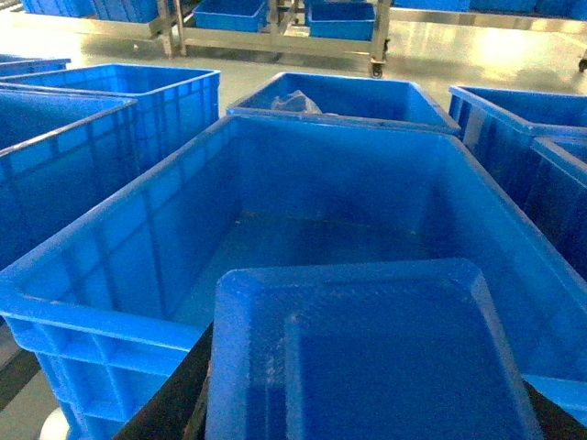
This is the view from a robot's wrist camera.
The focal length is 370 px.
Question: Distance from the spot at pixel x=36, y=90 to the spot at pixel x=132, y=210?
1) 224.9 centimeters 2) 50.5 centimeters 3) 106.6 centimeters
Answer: 2)

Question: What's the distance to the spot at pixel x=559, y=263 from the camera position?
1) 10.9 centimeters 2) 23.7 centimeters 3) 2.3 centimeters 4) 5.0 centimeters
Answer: 2)

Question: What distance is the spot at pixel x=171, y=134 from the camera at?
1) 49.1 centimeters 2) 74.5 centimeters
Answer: 2)

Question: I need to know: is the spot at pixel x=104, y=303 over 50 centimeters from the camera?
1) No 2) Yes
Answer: 1)

